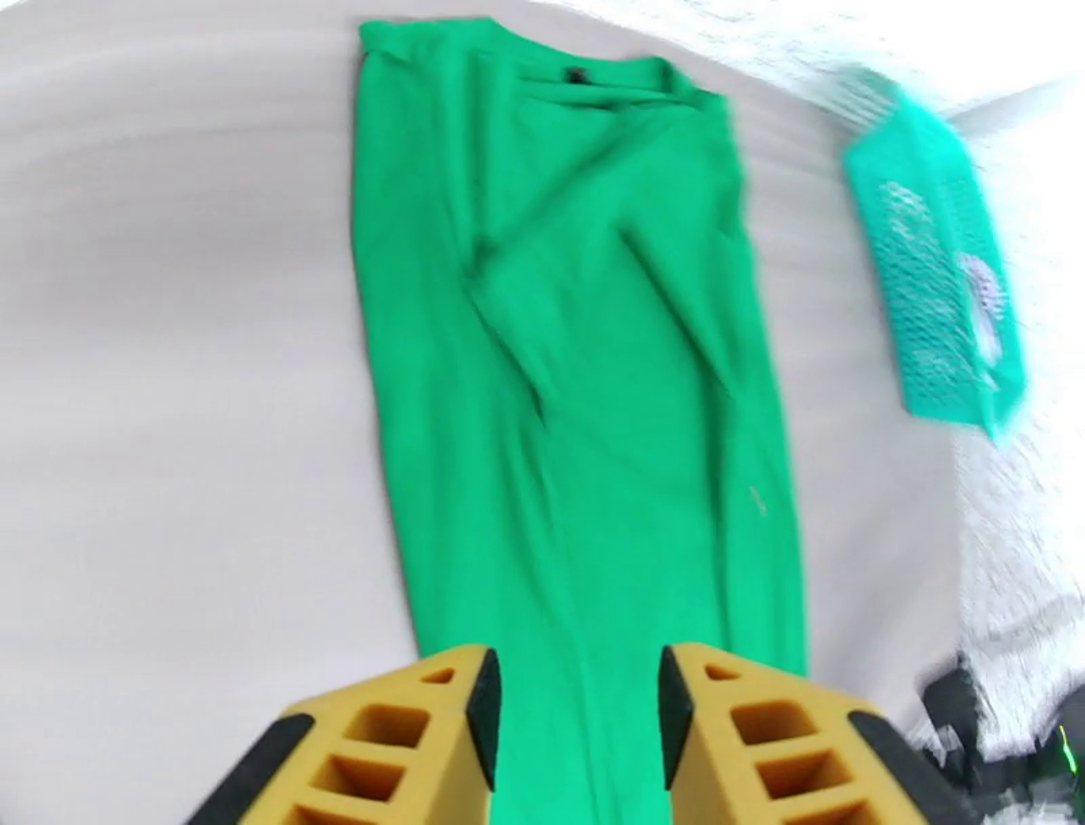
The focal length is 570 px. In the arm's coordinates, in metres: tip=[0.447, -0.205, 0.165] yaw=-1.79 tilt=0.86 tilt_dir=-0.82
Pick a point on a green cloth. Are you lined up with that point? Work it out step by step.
Green cloth: pixel (585, 407)
Going straight down, the gripper lands at: (358, 582)
Error right in the image ≈ 0.109 m
Error up in the image ≈ 0.084 m
Image right, in the arm's axes = (cos(yaw), sin(yaw)) = (cos(-1.79), sin(-1.79)) = (-0.217, -0.976)
Image up, in the arm's axes = (-sin(yaw), cos(yaw)) = (0.976, -0.217)
Move = error right × image right + error up × image up = 0.109 × (-0.217, -0.976) + 0.084 × (0.976, -0.217) = (0.058, -0.125) m
Target = tip + move = (0.447, -0.205) + (0.058, -0.125) = (0.505, -0.330) m
Length of the move = √(0.058² + (-0.125)²) = 0.138 m
Lined up (within 0.02 m)? 0.138 ≥ 0.02, so no
